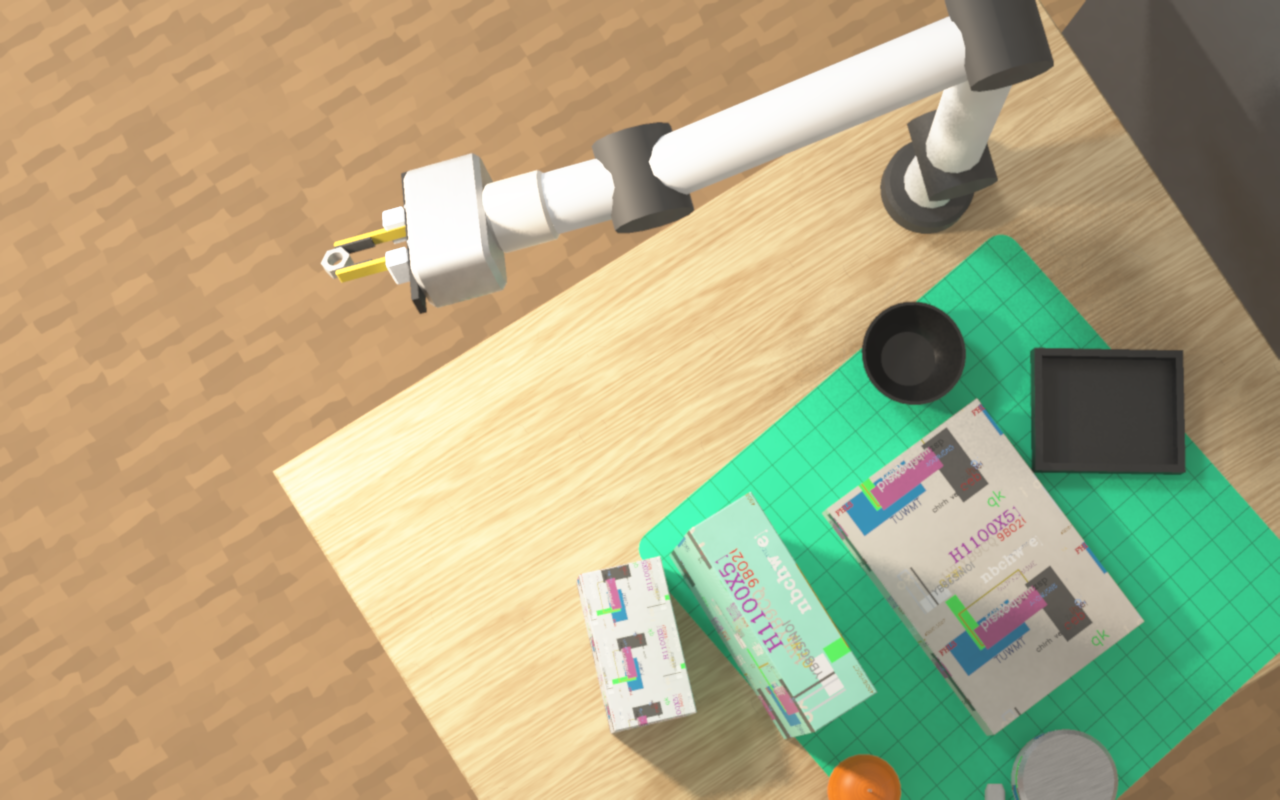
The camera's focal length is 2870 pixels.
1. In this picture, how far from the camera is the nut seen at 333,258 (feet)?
approximately 7 feet
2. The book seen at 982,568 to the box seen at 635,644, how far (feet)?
approximately 1 foot
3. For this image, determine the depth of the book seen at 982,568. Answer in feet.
approximately 8 feet
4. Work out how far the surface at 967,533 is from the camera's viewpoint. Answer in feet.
approximately 8 feet
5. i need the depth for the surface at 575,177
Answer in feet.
approximately 7 feet
